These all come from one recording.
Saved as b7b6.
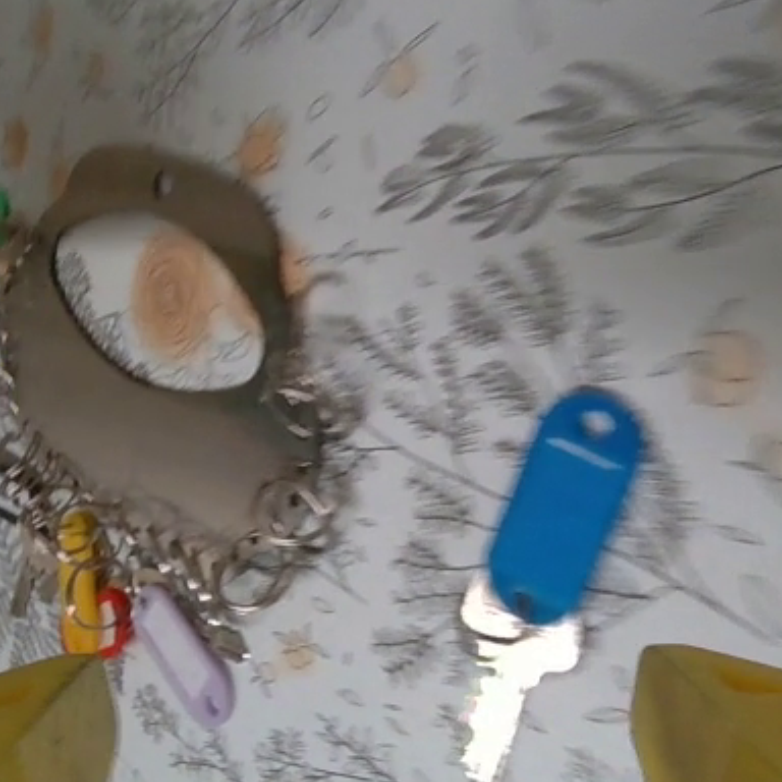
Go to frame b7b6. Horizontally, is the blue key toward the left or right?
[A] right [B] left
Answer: A
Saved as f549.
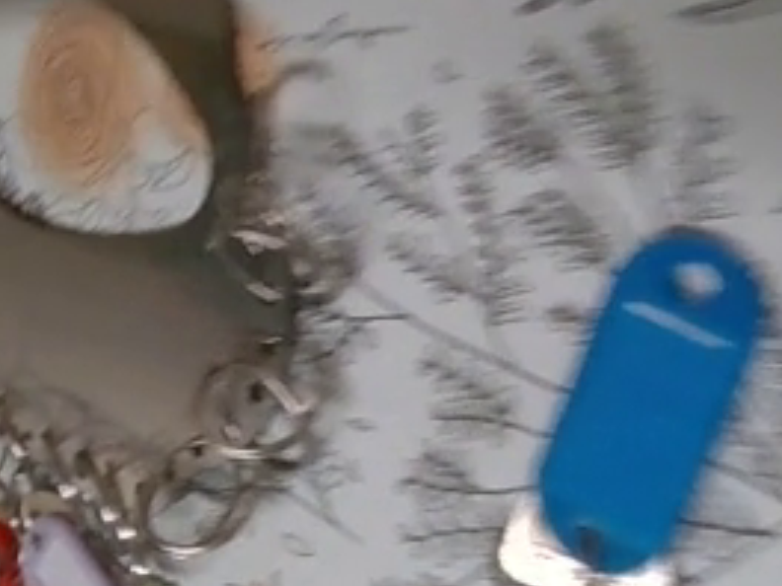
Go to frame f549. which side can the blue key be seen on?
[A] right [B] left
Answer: A
